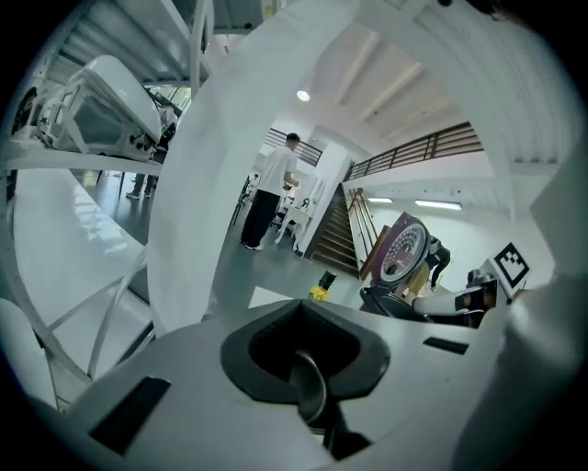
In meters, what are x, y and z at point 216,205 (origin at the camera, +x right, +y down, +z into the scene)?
(-0.268, -0.094, 0.416)

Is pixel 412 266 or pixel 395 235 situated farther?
pixel 412 266

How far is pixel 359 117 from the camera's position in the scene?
453.0 centimetres

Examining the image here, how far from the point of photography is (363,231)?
11.352 feet

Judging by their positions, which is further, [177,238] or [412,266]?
[412,266]

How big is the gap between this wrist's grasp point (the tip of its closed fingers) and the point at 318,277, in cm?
209.8

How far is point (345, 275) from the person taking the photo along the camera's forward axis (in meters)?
2.67

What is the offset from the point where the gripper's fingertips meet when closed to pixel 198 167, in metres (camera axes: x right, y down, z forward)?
(-0.287, -0.241, 0.213)

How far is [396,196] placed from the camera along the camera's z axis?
3628 millimetres

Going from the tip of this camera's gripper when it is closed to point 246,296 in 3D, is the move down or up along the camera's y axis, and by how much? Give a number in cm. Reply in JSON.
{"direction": "down", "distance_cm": 50.4}

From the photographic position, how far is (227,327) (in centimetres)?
6.0

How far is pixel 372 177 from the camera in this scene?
3.82 metres

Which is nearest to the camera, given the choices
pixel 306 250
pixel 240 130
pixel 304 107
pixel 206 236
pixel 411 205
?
pixel 240 130

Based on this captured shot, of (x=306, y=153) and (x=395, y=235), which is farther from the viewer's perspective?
(x=306, y=153)

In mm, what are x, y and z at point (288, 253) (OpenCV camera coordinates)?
(-165, 353, 2472)

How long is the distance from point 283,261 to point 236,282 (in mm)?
939

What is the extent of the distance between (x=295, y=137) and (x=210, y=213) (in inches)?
73.75

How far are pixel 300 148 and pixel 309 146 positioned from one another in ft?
1.19

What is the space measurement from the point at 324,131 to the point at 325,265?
18.418 ft

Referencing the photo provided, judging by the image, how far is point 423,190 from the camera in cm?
255.6

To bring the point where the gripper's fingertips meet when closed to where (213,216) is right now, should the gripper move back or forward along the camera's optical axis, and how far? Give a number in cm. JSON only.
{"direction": "forward", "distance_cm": 31.8}

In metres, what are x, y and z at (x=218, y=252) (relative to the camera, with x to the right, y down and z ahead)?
(-0.380, 0.090, 0.611)

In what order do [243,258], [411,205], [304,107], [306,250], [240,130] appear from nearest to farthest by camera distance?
1. [240,130]
2. [243,258]
3. [306,250]
4. [411,205]
5. [304,107]

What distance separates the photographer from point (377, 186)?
12.085 ft

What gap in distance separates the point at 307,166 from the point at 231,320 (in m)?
6.14

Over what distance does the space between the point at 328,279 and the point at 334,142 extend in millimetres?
6622

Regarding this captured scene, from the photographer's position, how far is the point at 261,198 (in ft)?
5.77
